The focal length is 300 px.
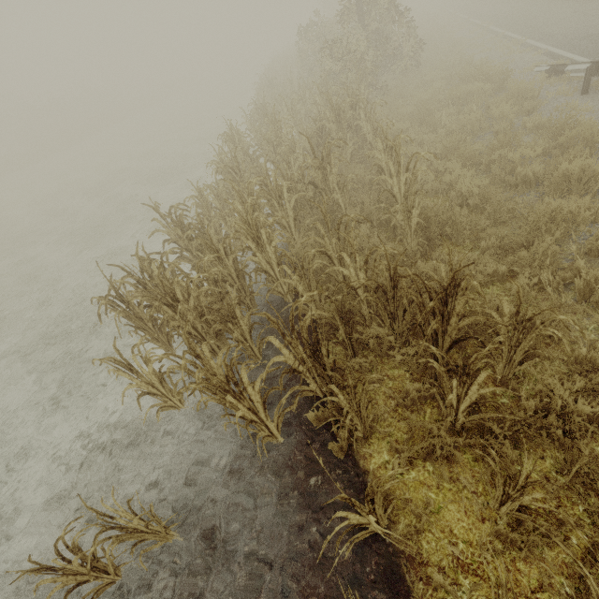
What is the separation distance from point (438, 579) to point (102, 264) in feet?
35.6

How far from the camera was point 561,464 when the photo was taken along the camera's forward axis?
2.71 metres

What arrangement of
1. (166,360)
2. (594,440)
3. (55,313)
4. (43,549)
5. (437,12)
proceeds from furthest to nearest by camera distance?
1. (437,12)
2. (55,313)
3. (166,360)
4. (43,549)
5. (594,440)

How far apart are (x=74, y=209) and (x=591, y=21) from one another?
2406 centimetres

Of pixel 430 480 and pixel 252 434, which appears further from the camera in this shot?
pixel 252 434

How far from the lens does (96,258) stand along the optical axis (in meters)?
10.0

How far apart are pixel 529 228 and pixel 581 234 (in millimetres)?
837

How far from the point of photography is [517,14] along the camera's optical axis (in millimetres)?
16734

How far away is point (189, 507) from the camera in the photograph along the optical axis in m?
3.60

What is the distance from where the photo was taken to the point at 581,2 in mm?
14219

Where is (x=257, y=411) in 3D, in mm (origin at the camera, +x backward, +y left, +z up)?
(-3473, 483, -1297)

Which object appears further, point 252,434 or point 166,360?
point 166,360

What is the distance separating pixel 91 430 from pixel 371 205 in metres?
6.61

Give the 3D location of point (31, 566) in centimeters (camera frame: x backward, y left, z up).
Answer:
(-369, 330, -329)

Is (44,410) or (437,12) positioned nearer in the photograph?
(44,410)

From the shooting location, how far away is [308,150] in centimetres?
899

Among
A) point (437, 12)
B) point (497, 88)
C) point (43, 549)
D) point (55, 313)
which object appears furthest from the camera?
point (437, 12)

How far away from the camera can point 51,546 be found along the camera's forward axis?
3797mm

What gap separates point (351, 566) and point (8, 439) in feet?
20.4

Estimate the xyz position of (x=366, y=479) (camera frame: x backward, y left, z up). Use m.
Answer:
(-3.22, -0.72, -1.94)
